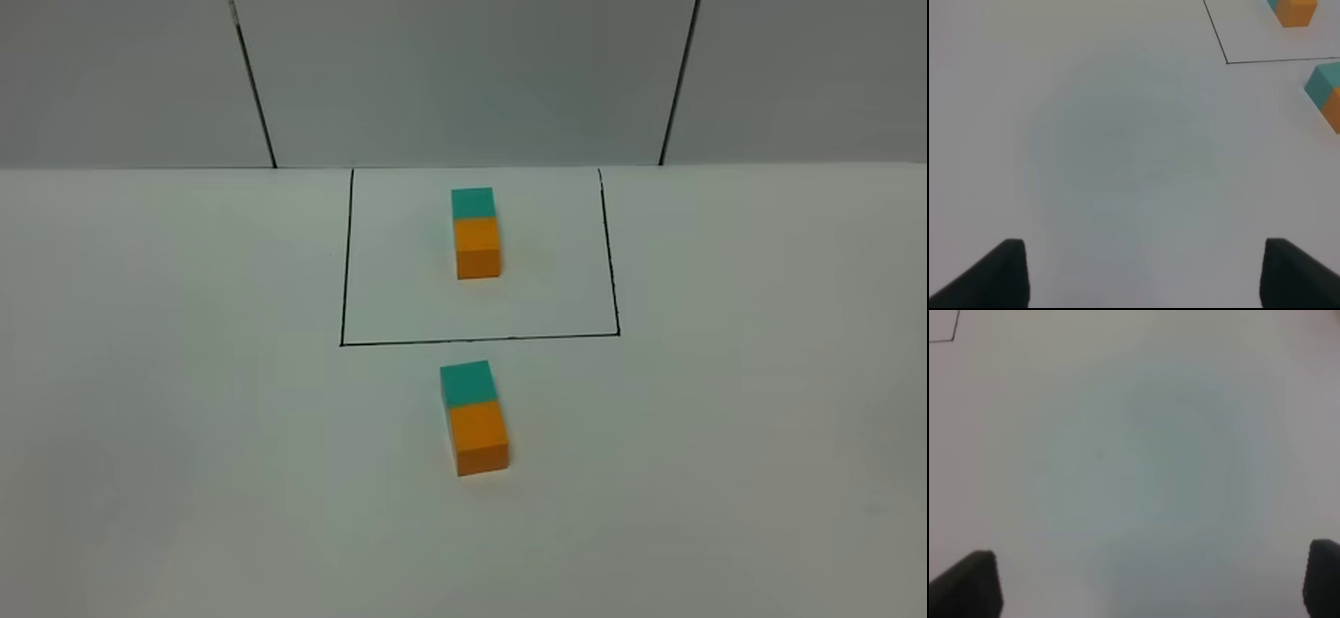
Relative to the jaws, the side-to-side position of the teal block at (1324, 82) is 243 millimeters to the right.
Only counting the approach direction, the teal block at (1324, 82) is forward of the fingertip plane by 324 millimeters.
